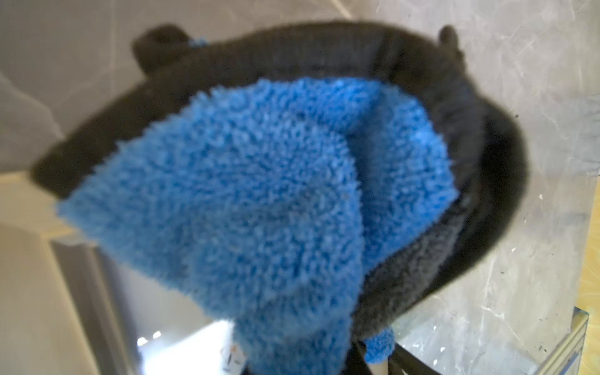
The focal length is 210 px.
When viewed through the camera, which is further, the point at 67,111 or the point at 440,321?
the point at 440,321

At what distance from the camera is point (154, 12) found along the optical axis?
7.4cm

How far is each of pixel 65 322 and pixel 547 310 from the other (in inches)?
19.67

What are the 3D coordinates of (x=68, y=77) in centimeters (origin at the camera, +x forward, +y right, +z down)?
(6.8, -7.5, -3.2)

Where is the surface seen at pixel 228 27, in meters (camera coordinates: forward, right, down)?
(0.084, -0.029, -0.058)

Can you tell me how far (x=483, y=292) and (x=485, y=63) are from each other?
198 millimetres

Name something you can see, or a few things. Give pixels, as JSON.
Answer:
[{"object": "bright-blue plush cloth", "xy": [260, 195]}]

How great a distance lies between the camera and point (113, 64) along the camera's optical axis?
72 millimetres

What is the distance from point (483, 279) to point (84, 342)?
0.295 meters

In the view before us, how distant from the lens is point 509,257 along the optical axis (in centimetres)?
22.1

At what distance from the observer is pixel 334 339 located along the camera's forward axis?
0.181ft

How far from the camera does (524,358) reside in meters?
0.280

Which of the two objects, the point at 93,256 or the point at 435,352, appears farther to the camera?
the point at 435,352

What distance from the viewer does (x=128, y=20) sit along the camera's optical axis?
0.235ft

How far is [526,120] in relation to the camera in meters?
0.195

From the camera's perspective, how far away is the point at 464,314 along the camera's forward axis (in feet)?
0.653

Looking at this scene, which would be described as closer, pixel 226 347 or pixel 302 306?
pixel 302 306
